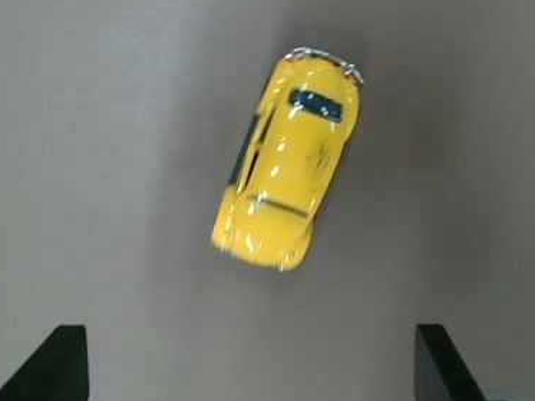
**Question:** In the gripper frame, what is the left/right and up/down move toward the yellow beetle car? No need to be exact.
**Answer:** 2cm to the right and 6cm up

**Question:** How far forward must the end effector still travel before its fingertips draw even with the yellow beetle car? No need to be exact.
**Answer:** about 9cm

